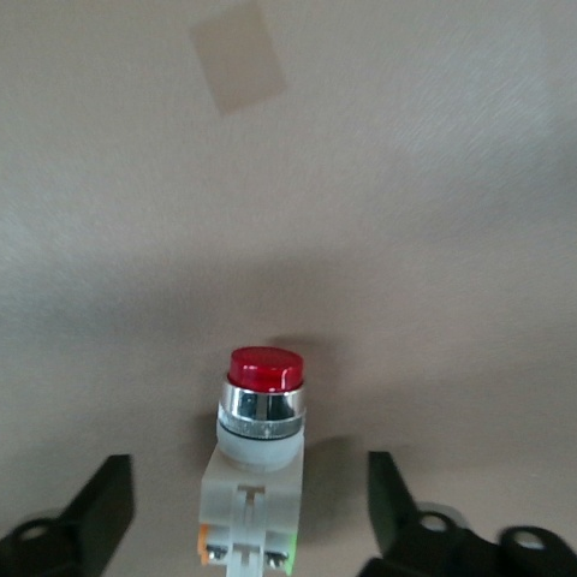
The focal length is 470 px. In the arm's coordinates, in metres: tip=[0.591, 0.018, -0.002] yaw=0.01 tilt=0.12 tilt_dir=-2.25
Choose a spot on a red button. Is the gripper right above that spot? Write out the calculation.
Red button: pixel (257, 464)
Spot straight below the gripper: (252, 469)
Gap right in the picture ≈ 0.005 m
Gap up in the picture ≈ 0.014 m
Picture right, in the arm's axes = (cos(yaw), sin(yaw)) = (cos(0.01), sin(0.01)) = (1.000, 0.010)
Picture up, in the arm's axes = (-sin(yaw), cos(yaw)) = (-0.010, 1.000)
Move = gap right × picture right + gap up × picture up = 0.005 × (1.000, 0.010) + 0.014 × (-0.010, 1.000) = (0.005, 0.014) m
New position = tip + move = (0.591, 0.018) + (0.005, 0.014) = (0.596, 0.032) m
Length of the move = √(0.005² + 0.014²) = 0.015 m
Lined up (within 0.02 m)? 0.015 < 0.02, so yes
